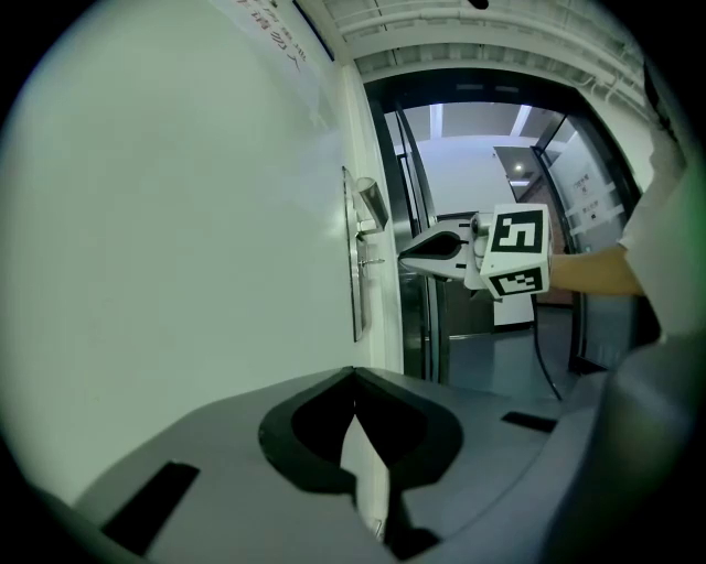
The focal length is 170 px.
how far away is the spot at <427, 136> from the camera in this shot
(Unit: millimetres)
Looks like 2889 millimetres.

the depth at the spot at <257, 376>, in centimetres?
That's 9.8 centimetres.

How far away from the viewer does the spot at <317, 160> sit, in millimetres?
It's about 204 millimetres away.

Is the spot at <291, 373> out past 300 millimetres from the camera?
no

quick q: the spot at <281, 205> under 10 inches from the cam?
yes

